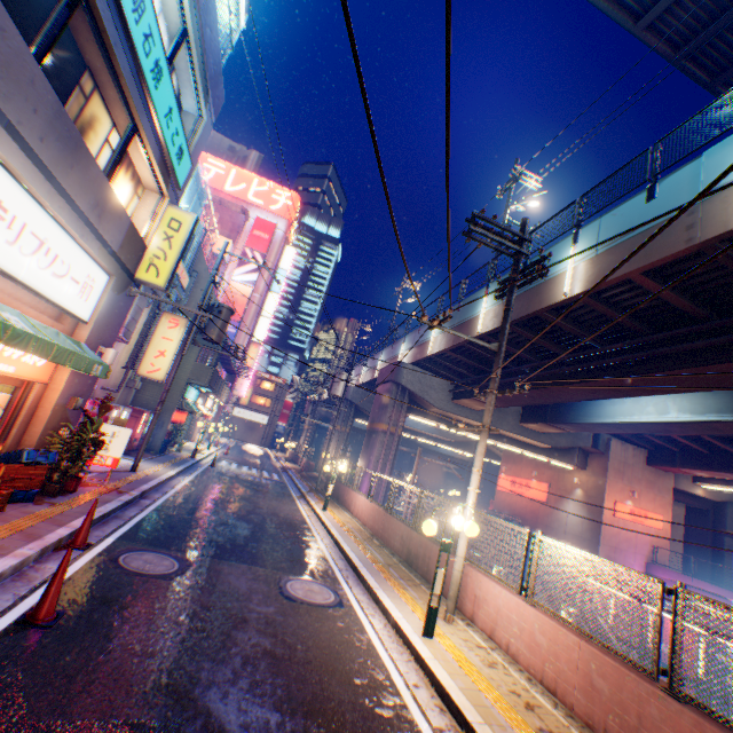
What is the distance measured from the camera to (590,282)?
1112 centimetres

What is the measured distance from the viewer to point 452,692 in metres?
5.12

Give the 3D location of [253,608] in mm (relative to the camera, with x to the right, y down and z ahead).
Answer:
(-1955, 4198, 6352)

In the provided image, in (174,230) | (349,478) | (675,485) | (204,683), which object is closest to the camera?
(204,683)

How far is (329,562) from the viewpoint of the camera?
1005 centimetres

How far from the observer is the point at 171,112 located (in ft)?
29.7

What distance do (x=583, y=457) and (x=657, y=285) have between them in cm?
2241

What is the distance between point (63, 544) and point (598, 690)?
8.98 meters

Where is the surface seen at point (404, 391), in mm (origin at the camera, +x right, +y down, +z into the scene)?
(2524, 1620, 24109)

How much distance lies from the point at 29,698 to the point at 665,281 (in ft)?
47.3

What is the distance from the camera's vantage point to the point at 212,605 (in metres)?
6.08

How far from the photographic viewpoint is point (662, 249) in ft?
30.1

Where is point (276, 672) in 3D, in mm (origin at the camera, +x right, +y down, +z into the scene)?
(-1183, 4033, 4824)

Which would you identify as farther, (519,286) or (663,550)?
(663,550)

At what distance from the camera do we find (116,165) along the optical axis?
313 inches

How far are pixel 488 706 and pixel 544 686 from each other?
156cm

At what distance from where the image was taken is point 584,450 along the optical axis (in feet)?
93.6

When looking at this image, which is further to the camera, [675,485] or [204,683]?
[675,485]

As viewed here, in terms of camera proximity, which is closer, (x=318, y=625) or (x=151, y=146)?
(x=318, y=625)

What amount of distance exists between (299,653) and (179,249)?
10403 mm

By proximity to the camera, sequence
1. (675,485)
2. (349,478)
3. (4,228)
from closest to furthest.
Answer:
1. (4,228)
2. (675,485)
3. (349,478)

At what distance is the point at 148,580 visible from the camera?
20.7 ft

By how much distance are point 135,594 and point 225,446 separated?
3797 centimetres
